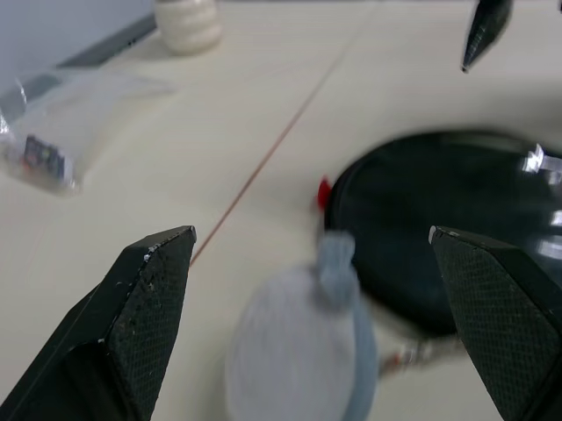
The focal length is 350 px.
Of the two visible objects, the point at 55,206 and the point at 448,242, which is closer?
the point at 448,242

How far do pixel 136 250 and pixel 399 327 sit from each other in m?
0.165

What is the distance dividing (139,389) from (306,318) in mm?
83

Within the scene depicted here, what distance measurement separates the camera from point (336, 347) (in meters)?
0.130

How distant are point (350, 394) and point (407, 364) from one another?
64 millimetres

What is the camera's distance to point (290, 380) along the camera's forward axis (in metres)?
0.129

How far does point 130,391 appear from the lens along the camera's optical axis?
0.061 m

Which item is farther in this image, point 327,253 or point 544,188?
point 544,188

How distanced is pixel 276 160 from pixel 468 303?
248 millimetres

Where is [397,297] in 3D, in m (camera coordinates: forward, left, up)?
(0.200, -0.068, -0.049)

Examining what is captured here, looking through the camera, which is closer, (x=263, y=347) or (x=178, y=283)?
(x=178, y=283)

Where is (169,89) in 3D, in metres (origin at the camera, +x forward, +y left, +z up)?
(0.452, 0.147, 0.165)

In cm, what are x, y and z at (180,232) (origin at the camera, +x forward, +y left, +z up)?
(8.7, 2.5, -0.5)

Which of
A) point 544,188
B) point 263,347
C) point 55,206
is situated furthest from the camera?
point 55,206

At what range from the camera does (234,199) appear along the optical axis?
28.5 centimetres

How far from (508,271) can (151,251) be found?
0.073 m

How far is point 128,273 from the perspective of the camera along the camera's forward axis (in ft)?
0.221

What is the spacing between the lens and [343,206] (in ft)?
0.821

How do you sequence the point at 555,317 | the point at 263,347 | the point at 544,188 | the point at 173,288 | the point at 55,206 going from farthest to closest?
1. the point at 55,206
2. the point at 544,188
3. the point at 263,347
4. the point at 173,288
5. the point at 555,317

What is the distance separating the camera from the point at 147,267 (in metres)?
0.069

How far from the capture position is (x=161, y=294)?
0.075 m

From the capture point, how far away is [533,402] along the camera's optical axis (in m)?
0.060

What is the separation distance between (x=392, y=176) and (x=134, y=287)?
23.6cm
